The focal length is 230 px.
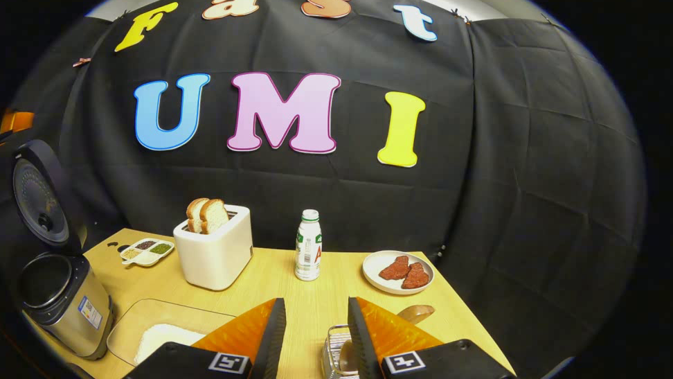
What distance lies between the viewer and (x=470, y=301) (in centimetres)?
77.7

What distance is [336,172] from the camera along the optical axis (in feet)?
2.514

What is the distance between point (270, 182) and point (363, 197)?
33.7 centimetres

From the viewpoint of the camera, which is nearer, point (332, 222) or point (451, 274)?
point (332, 222)

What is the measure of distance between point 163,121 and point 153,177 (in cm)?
22.9

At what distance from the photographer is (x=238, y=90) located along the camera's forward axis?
0.622 m

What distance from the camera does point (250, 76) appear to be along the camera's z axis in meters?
0.621

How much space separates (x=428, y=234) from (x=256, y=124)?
2.845ft

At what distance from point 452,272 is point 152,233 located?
133.5 cm

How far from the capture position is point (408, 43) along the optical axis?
0.725m

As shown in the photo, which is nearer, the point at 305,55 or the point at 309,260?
the point at 309,260

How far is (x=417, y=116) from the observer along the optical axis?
0.791m

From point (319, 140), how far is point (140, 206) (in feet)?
2.405

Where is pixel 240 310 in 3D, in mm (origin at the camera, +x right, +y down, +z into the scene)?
(-199, 292, 372)

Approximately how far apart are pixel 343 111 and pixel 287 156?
262 millimetres

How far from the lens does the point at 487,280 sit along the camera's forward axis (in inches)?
29.01

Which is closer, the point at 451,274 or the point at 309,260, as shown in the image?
the point at 309,260

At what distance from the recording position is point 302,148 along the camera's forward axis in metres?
0.724

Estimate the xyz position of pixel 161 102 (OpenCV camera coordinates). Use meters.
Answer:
(-0.601, -0.364, 0.539)

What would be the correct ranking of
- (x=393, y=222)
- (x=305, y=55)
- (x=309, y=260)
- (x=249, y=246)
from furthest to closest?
(x=393, y=222), (x=305, y=55), (x=249, y=246), (x=309, y=260)

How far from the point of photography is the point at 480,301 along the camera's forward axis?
0.729 meters

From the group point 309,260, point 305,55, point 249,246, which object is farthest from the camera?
point 305,55

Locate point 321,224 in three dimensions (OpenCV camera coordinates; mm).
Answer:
(-53, 146, 796)
